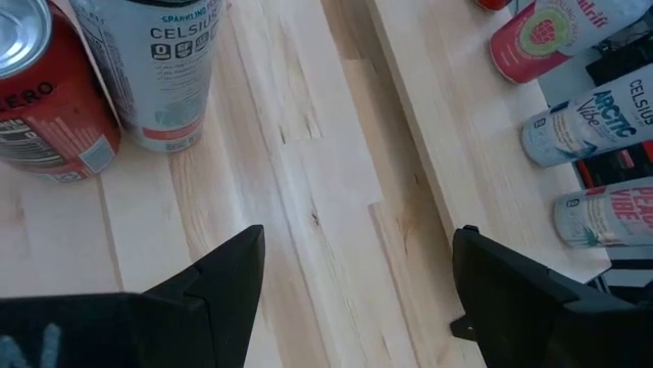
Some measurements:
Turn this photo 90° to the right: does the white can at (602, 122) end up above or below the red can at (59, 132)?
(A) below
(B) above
A
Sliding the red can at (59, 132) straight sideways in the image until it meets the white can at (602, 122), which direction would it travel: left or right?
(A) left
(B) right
B
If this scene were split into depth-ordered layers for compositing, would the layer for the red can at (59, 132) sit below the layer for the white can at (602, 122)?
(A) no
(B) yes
A
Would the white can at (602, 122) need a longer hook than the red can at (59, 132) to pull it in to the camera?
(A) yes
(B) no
A
